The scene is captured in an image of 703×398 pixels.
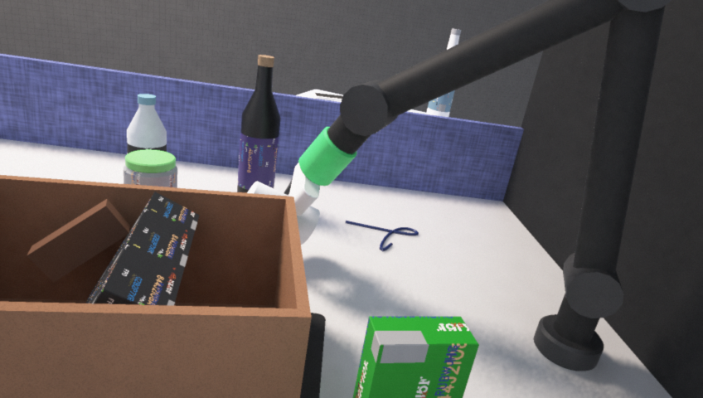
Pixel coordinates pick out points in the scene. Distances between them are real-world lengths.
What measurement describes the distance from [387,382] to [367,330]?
0.144 ft

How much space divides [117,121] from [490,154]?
907 mm

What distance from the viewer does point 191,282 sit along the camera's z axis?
654 mm

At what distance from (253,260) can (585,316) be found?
45.1 centimetres

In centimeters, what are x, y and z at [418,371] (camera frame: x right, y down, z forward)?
(5.4, 13.9, 38.8)

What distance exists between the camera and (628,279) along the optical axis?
0.753 meters

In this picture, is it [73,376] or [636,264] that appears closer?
[73,376]

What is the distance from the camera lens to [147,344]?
15.38 inches

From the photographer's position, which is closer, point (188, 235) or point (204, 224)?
point (188, 235)

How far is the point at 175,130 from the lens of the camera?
1147 mm

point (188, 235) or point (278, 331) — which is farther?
point (188, 235)

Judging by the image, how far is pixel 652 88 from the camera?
0.751m

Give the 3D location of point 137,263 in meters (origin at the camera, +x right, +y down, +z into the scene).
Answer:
(-0.200, 0.060, 0.447)

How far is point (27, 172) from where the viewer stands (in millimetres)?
988

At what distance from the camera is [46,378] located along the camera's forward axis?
0.388 metres

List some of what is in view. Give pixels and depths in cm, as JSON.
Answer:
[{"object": "block", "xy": [79, 240], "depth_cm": 54.4}, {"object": "bottle", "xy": [259, 132], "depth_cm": 92.8}]

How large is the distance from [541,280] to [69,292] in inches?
30.26

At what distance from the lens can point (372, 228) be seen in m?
0.982
